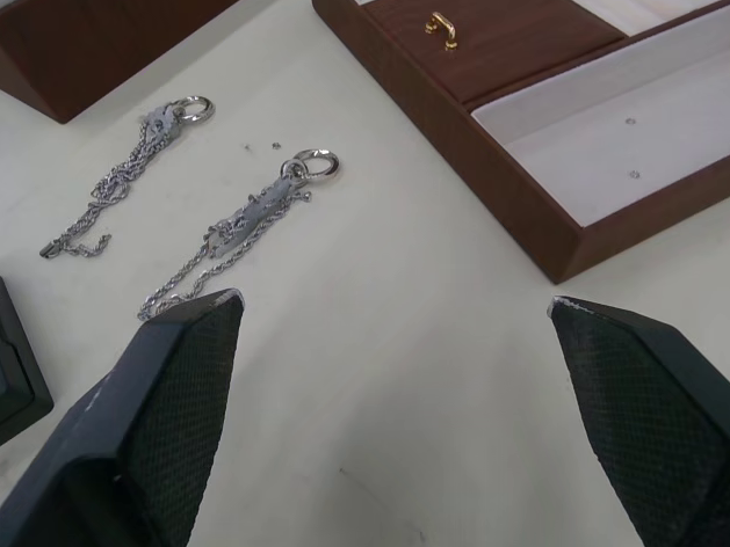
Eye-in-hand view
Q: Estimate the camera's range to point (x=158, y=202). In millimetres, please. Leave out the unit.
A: 185
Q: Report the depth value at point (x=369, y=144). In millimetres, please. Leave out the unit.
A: 194
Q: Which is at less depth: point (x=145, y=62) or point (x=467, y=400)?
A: point (x=467, y=400)
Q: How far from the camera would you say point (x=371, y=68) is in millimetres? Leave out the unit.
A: 214
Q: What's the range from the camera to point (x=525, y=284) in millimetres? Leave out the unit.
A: 152
